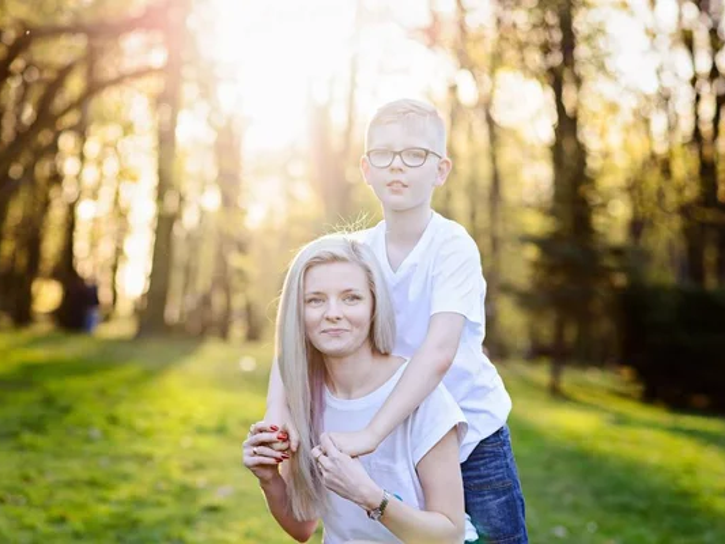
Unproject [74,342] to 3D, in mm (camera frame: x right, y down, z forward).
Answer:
(-6235, 1515, 21320)

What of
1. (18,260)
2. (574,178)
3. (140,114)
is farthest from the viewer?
(18,260)

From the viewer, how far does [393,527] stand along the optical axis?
2.87 meters

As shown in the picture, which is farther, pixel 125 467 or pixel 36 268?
pixel 36 268

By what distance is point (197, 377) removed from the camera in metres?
16.4

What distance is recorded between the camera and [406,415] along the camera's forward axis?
2898mm

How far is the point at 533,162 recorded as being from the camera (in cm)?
3161

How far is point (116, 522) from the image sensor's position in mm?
6669

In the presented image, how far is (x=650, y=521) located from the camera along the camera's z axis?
8.52m

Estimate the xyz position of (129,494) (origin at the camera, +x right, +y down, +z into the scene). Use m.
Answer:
(-1.78, 1.71, 7.57)

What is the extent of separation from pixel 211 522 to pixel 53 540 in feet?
4.06

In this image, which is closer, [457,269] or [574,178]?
[457,269]

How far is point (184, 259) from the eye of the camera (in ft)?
154

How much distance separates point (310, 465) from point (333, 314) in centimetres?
50

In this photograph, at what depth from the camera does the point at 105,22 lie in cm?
1236

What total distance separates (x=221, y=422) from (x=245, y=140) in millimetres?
20795

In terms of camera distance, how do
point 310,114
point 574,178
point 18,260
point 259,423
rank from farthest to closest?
1. point 18,260
2. point 310,114
3. point 574,178
4. point 259,423

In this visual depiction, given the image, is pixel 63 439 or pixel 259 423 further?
pixel 63 439

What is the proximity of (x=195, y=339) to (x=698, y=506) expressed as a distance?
704 inches

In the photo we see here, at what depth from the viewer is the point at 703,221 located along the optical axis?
82.6ft

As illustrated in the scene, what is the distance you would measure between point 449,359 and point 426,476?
0.36 metres

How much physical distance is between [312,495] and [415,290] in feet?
2.43

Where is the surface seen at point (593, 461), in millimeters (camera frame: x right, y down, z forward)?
(2595, 2129, 11117)
